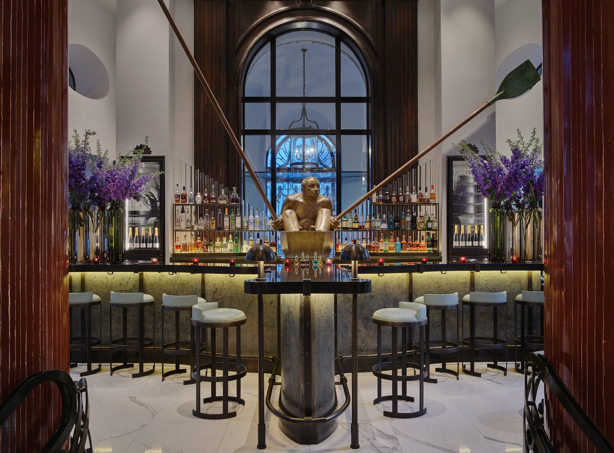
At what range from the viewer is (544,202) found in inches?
76.8

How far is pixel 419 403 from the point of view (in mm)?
3277

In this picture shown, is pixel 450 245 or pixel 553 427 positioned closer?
pixel 553 427

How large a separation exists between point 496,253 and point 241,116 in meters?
4.84

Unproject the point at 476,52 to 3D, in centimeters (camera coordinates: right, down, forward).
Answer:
(271, -279, 642)

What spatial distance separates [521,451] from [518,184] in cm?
301

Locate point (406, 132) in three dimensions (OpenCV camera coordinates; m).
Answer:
(1.71, -1.61, 6.85)

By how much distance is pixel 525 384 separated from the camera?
2051mm

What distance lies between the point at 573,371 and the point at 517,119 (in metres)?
5.78

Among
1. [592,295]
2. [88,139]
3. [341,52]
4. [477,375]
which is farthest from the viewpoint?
[341,52]

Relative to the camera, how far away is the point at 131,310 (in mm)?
4574

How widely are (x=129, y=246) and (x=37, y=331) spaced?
16.5 feet

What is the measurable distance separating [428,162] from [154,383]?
512 centimetres

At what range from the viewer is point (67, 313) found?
1.94 meters

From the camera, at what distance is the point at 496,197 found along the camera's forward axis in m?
4.81

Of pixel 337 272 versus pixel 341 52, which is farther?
pixel 341 52

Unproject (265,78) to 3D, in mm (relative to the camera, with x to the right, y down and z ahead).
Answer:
(-825, -2975, 8055)

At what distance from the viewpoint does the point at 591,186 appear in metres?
1.55

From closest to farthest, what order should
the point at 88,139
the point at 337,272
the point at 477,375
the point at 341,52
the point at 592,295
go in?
the point at 592,295, the point at 337,272, the point at 477,375, the point at 88,139, the point at 341,52

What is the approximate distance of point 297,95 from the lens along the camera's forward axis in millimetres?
8492

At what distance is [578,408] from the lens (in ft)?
4.47

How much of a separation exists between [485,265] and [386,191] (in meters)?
2.54
